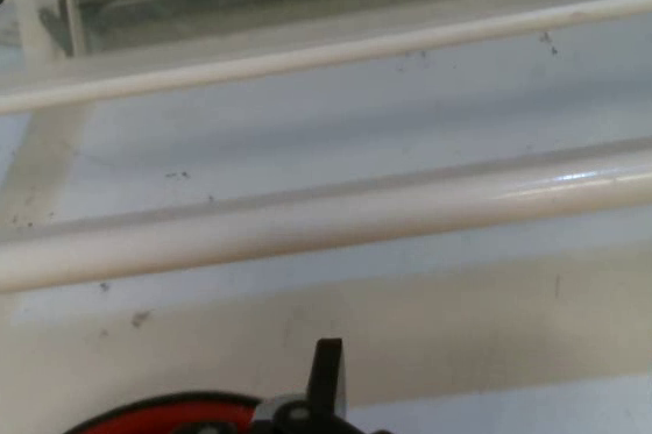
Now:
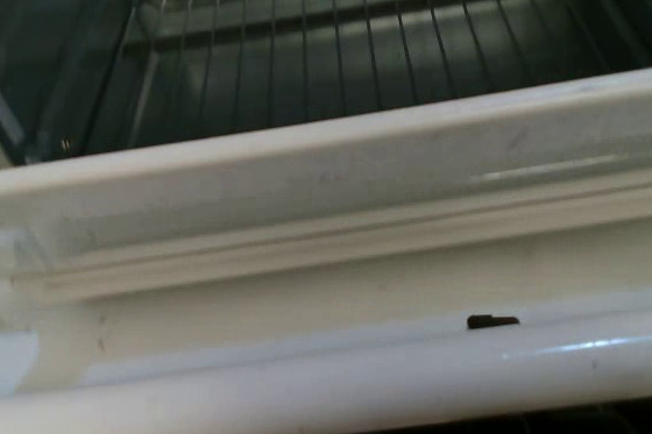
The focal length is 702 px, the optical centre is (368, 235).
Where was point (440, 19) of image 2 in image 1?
out of view
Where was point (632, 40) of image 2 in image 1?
out of view
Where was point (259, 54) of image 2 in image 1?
out of view
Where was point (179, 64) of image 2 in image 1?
out of view
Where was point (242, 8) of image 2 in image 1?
out of view
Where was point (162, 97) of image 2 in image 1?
out of view
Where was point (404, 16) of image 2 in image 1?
out of view
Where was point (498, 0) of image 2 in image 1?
out of view
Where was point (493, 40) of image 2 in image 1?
out of view
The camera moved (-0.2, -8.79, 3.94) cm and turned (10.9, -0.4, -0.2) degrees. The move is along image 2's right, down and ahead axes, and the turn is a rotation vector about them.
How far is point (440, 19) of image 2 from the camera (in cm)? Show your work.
Match in image 1: out of view, so can't triangulate
Depth by eye ≈ 55.3 cm
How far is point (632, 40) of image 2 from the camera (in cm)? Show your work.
Match in image 1: out of view, so can't triangulate
Depth by eye ≈ 49.9 cm
